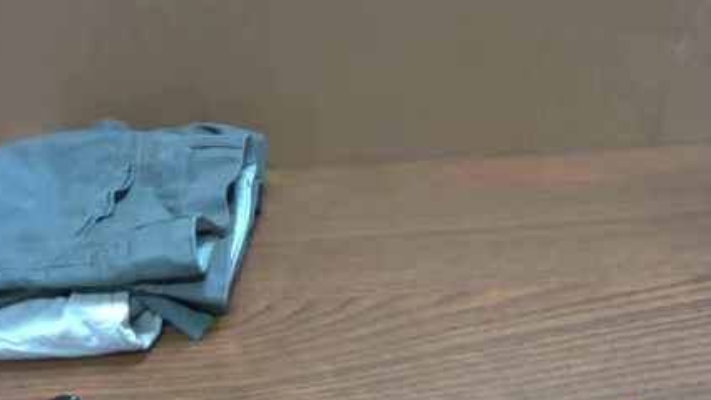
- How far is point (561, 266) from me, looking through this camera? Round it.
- 0.42 m
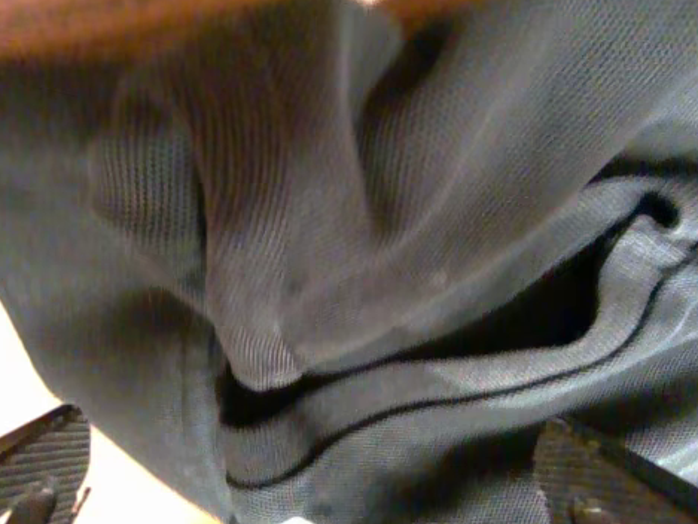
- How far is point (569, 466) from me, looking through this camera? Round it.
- 0.09 m
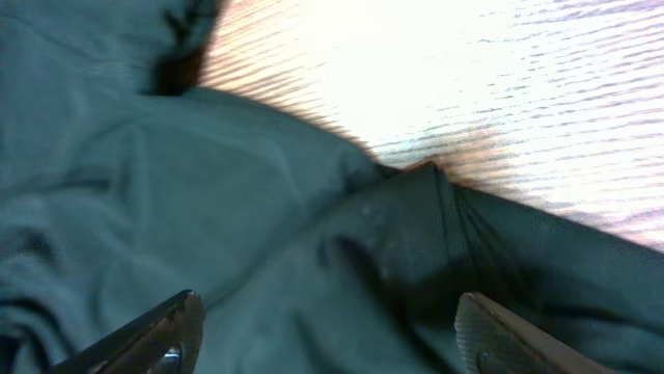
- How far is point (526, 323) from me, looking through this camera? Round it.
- 0.07 m
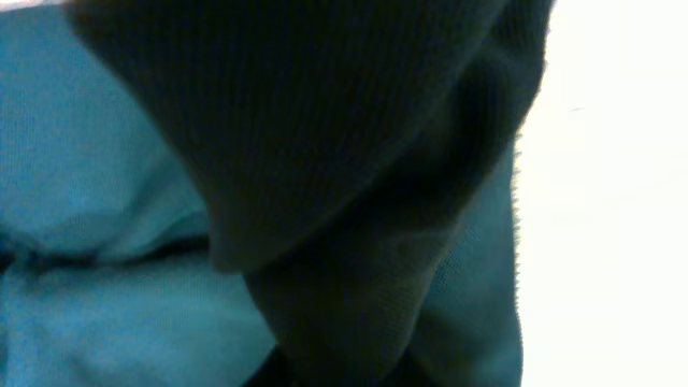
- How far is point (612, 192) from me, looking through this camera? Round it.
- 0.13 m
